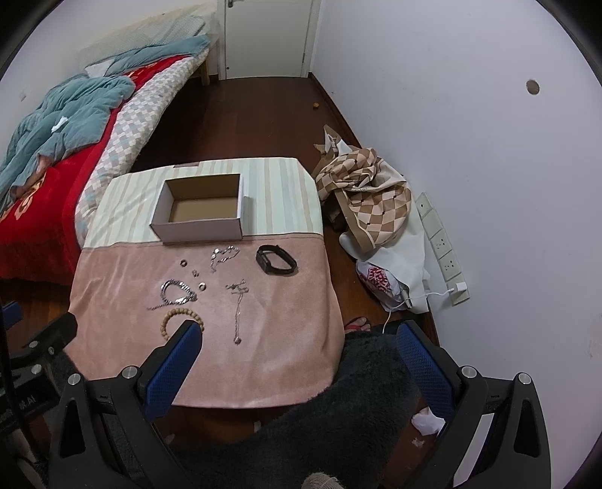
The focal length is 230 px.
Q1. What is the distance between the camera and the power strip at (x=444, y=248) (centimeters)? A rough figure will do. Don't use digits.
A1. Seventy-three centimetres.

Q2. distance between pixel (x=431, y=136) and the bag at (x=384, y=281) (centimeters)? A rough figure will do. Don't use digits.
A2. Fifty-eight centimetres.

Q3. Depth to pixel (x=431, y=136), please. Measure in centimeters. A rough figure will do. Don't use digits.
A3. Sixty-nine centimetres.

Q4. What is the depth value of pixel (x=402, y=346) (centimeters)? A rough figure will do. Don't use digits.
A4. Ten centimetres.

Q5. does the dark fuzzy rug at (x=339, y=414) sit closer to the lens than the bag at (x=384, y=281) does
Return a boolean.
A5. True

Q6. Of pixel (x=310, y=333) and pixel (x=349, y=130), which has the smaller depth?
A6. Pixel (x=310, y=333).

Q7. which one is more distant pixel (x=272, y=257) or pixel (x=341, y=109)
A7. Pixel (x=341, y=109).

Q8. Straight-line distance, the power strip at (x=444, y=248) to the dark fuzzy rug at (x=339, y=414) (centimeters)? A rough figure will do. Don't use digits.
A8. Seventy-one centimetres.

